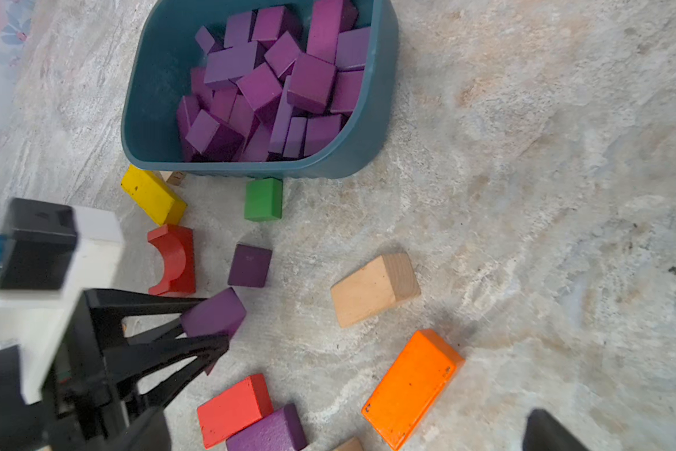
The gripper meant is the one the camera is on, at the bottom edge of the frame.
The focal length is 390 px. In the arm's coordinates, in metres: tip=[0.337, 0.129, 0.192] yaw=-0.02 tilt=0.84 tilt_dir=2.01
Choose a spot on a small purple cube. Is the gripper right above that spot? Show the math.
Small purple cube: at (274, 438)
Going straight down, the gripper lands at: (480, 366)
Gap right in the image ≈ -0.150 m
Gap up in the image ≈ -0.053 m
Image right, in the arm's axes = (cos(yaw), sin(yaw)) = (cos(-0.02), sin(-0.02)) = (1.000, -0.020)
Image up, in the arm's axes = (-sin(yaw), cos(yaw)) = (0.020, 1.000)
Move = gap right * image right + gap up * image up = -0.150 * (1.000, -0.020) + (-0.053) * (0.020, 1.000) = (-0.151, -0.050) m
Target = tip + move = (0.337, 0.129) + (-0.151, -0.050) = (0.186, 0.079) m
Distance to move = sqrt((-0.151)^2 + (-0.050)^2) = 0.159 m
Lined up (within 0.02 m)? 0.159 >= 0.02, so no
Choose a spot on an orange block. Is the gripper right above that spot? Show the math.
Orange block: at (427, 363)
Going straight down, the gripper lands at: (480, 366)
Gap right in the image ≈ -0.026 m
Gap up in the image ≈ 0.001 m
Image right, in the arm's axes = (cos(yaw), sin(yaw)) = (cos(-0.02), sin(-0.02)) = (1.000, -0.020)
Image up, in the arm's axes = (-sin(yaw), cos(yaw)) = (0.020, 1.000)
Move = gap right * image right + gap up * image up = -0.026 * (1.000, -0.020) + 0.001 * (0.020, 1.000) = (-0.026, 0.002) m
Target = tip + move = (0.337, 0.129) + (-0.026, 0.002) = (0.311, 0.131) m
Distance to move = sqrt((-0.026)^2 + 0.002^2) = 0.026 m
Lined up (within 0.02 m)? 0.026 >= 0.02, so no
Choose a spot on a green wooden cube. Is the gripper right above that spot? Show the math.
Green wooden cube: at (262, 190)
Going straight down, the gripper lands at: (480, 366)
Gap right in the image ≈ -0.170 m
Gap up in the image ≈ 0.127 m
Image right, in the arm's axes = (cos(yaw), sin(yaw)) = (cos(-0.02), sin(-0.02)) = (1.000, -0.020)
Image up, in the arm's axes = (-sin(yaw), cos(yaw)) = (0.020, 1.000)
Move = gap right * image right + gap up * image up = -0.170 * (1.000, -0.020) + 0.127 * (0.020, 1.000) = (-0.167, 0.130) m
Target = tip + move = (0.337, 0.129) + (-0.167, 0.130) = (0.170, 0.259) m
Distance to move = sqrt((-0.167)^2 + 0.130^2) = 0.212 m
Lined up (within 0.02 m)? 0.212 >= 0.02, so no
